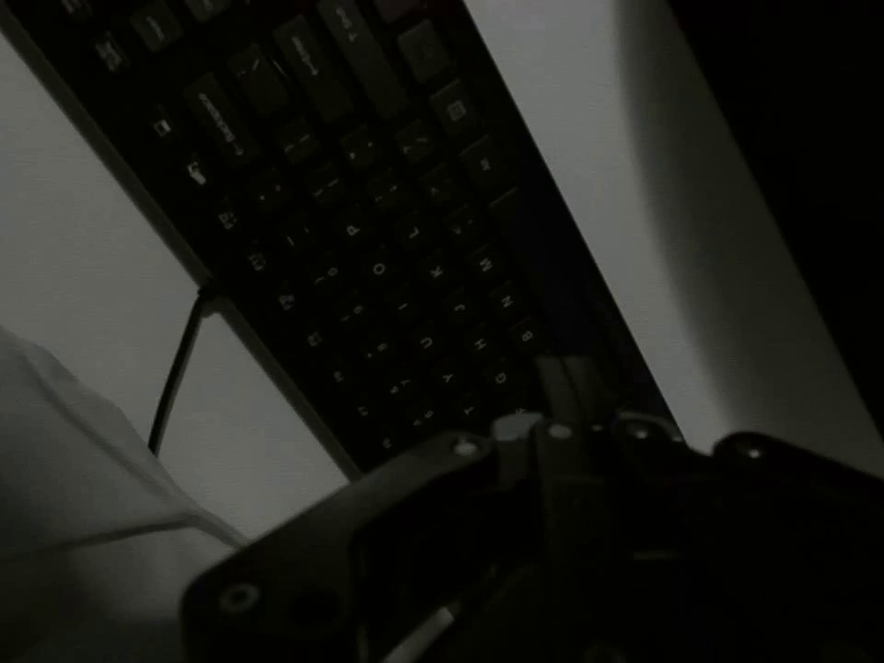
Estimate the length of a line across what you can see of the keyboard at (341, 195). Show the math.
Real span: about 13.6 cm
Opposite edges: (221, 288), (498, 74)
Span in the image = sqrt((498 - 221)^2 + (288 - 74)^2) = 350 px
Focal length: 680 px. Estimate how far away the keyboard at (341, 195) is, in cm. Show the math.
Distance from the camera = focal length * real span / span in the image = 680 * 13.6 / 350 = 26.4 cm
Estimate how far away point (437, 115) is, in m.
0.26
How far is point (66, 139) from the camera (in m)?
0.25
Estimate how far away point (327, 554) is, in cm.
9.2
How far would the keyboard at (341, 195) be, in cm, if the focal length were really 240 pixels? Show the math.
Distance from the camera = focal length * real span / span in the image = 240 * 13.6 / 350 = 9.3 cm
